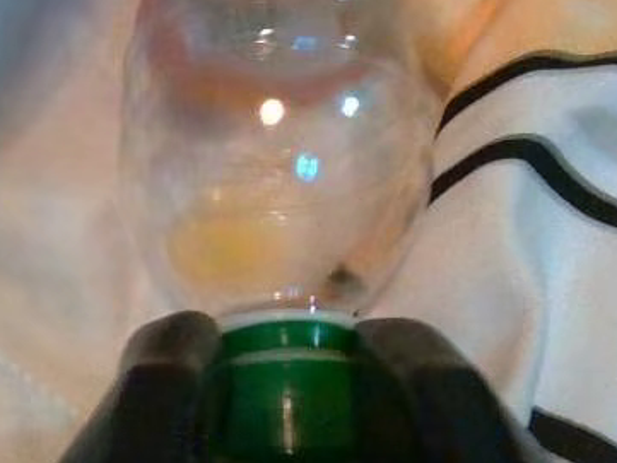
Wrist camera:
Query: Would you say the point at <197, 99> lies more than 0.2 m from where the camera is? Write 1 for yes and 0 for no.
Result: 0
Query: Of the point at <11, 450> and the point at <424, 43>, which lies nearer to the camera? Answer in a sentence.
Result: Checking the point at <11, 450> against the point at <424, 43>, the one with less depth is the point at <11, 450>.
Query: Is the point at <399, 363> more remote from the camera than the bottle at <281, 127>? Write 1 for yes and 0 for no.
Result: 0
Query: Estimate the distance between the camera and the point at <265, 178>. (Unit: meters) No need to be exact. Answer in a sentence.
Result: Measured from the camera, the point at <265, 178> is 0.12 m away.
